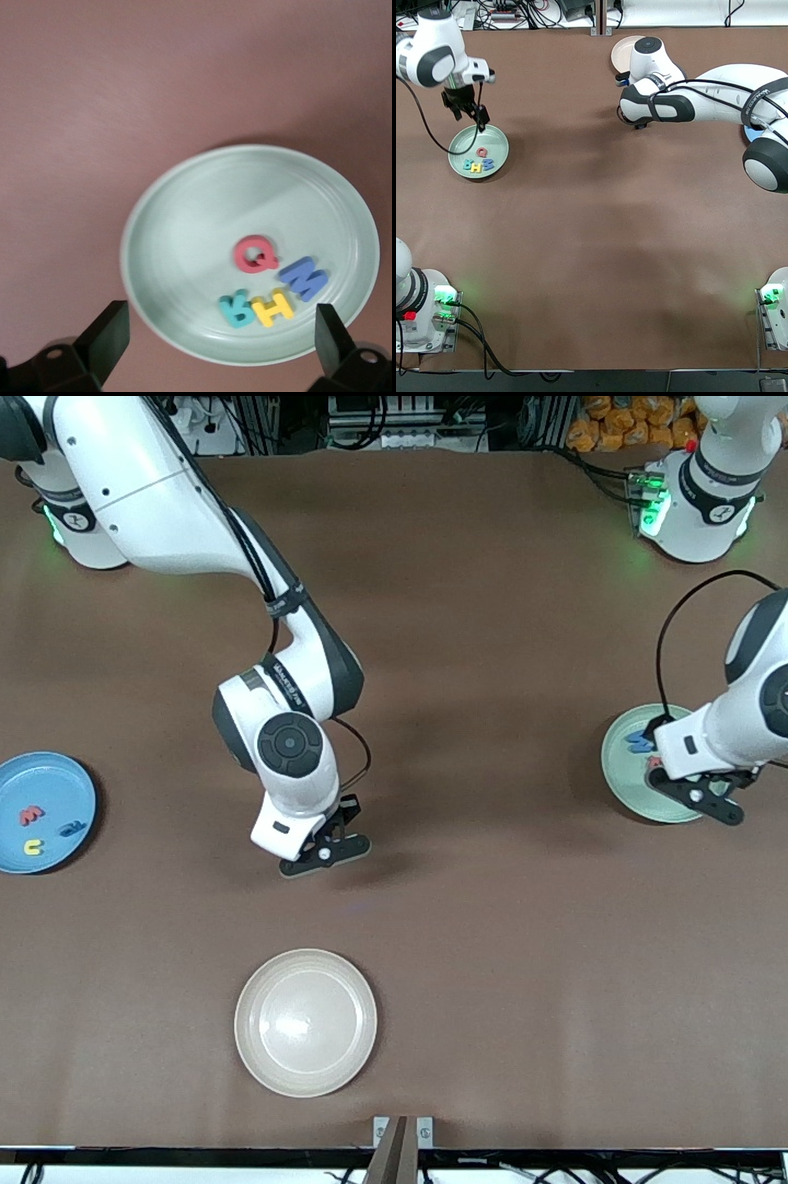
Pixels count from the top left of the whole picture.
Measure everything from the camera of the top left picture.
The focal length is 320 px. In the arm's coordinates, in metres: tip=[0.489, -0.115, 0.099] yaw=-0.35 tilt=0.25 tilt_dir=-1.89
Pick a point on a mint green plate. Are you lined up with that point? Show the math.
Mint green plate: pixel (183, 197)
Going straight down, the gripper lands at: (229, 233)
Gap right in the image ≈ -0.034 m
Gap up in the image ≈ 0.033 m
Image right, in the arm's axes = (cos(yaw), sin(yaw)) = (cos(-0.35), sin(-0.35)) = (0.939, -0.343)
Image up, in the arm's axes = (-sin(yaw), cos(yaw)) = (0.343, 0.939)
Move = gap right × image right + gap up × image up = -0.034 × (0.939, -0.343) + 0.033 × (0.343, 0.939) = (-0.021, 0.043) m
New position = tip + move = (0.489, -0.115) + (-0.021, 0.043) = (0.468, -0.072) m
Length of the move = √((-0.021)² + 0.043²) = 0.048 m
Lined up (within 0.02 m)? 0.048 ≥ 0.02, so no
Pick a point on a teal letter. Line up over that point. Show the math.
Teal letter: pixel (237, 309)
Going straight down, the gripper lands at: (229, 233)
Gap right in the image ≈ 0.005 m
Gap up in the image ≈ -0.073 m
Image right, in the arm's axes = (cos(yaw), sin(yaw)) = (cos(-0.35), sin(-0.35)) = (0.939, -0.343)
Image up, in the arm's axes = (-sin(yaw), cos(yaw)) = (0.343, 0.939)
Move = gap right × image right + gap up × image up = 0.005 × (0.939, -0.343) + (-0.073) × (0.343, 0.939) = (-0.020, -0.070) m
New position = tip + move = (0.489, -0.115) + (-0.020, -0.070) = (0.469, -0.185) m
Length of the move = √((-0.020)² + (-0.070)²) = 0.073 m
Lined up before moving (within 0.02 m)? 0.073 ≥ 0.02, so no
